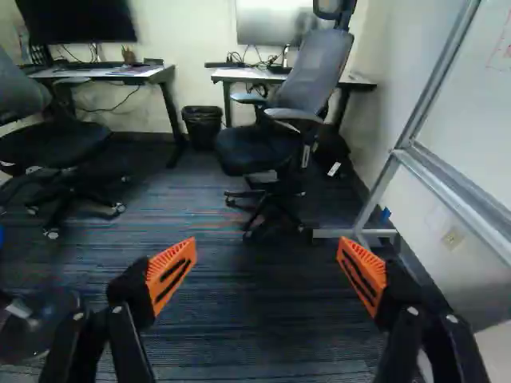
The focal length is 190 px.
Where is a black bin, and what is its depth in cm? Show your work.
Location: (203, 126)
Edges: (202, 105), (202, 150)
Apparent size = 150 - 105 = 45 px
Actual size ~ 43.5 cm
Depth = focal length * actual size / apparent size = 190 * 43.5 / 45 = 183.7 cm
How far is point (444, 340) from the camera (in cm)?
9.4
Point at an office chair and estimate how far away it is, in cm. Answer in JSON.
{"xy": [280, 148], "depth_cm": 102.1}
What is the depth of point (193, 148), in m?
2.049
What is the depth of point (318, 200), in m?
1.535
